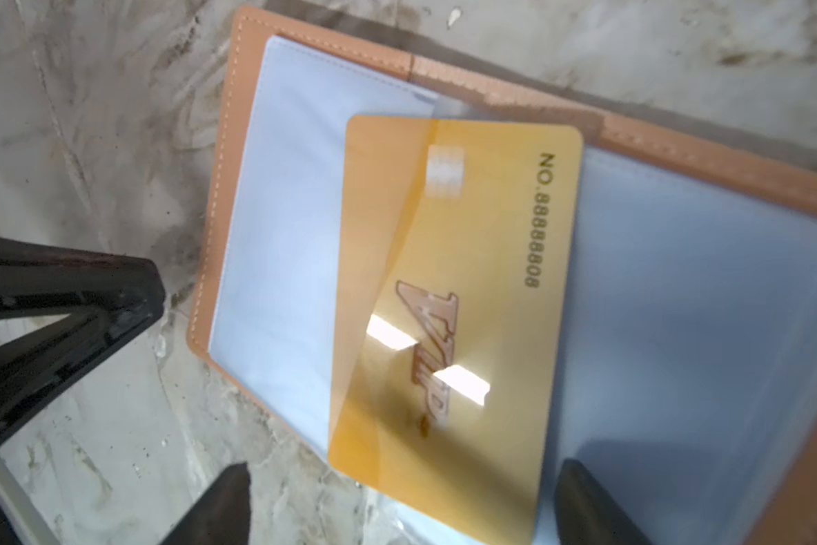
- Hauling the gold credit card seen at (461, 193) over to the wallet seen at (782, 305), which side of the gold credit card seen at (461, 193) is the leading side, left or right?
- right
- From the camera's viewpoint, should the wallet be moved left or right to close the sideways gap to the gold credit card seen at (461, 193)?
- left
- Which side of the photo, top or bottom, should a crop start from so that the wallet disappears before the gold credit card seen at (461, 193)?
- bottom
